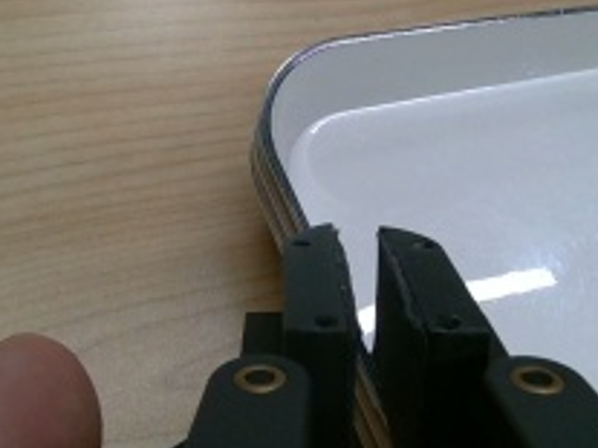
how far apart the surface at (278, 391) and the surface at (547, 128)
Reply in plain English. The actual distance between the surface at (278, 391) and the surface at (547, 128) is close to 13.6cm.
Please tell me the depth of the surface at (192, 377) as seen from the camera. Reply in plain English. Relative to the camera, the surface at (192, 377) sits at a depth of 12.8cm.
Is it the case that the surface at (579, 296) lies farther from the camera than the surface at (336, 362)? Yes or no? yes
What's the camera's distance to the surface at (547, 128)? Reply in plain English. Seen from the camera, the surface at (547, 128) lies at a depth of 17.4cm.
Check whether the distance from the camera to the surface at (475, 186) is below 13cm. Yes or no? no
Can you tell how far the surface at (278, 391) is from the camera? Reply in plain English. Along the camera's viewing axis, the surface at (278, 391) is 6.6cm out.
